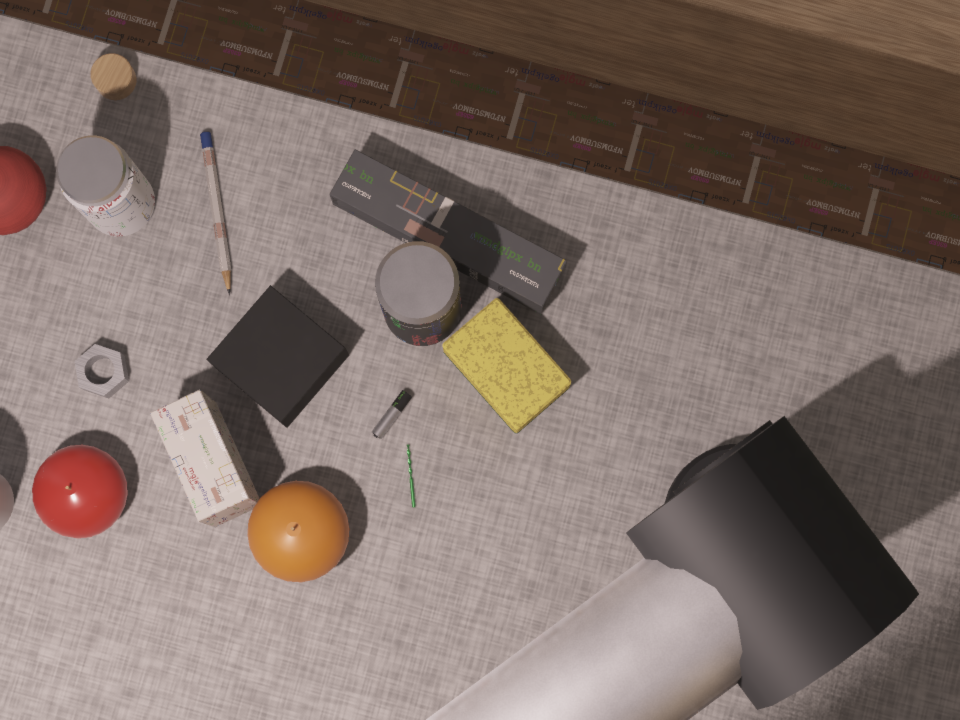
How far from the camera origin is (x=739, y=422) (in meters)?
1.51

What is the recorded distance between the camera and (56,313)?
152.5 centimetres

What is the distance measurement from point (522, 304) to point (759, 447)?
735mm

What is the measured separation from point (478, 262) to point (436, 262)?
0.09 meters

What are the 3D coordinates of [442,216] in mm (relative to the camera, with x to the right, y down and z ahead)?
(-31, -119, 1494)

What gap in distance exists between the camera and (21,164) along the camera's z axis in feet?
4.87

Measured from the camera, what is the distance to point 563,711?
2.610 ft

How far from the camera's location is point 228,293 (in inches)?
59.89

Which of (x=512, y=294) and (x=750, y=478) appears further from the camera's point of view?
(x=512, y=294)

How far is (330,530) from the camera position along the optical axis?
56.37 inches

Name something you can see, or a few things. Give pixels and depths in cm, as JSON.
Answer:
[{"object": "box", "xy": [278, 356], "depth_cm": 147.3}, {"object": "cylinder", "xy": [113, 76], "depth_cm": 153.2}]

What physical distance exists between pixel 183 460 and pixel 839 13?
37.26 inches

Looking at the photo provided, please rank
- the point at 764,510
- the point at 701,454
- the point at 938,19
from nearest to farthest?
the point at 764,510 < the point at 701,454 < the point at 938,19

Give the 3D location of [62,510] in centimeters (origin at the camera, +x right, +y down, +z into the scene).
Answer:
(-33.2, 12.0, 143.4)

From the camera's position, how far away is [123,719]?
147.6 centimetres

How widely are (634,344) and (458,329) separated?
0.15 metres

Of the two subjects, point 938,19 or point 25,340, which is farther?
point 938,19

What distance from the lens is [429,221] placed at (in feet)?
4.90
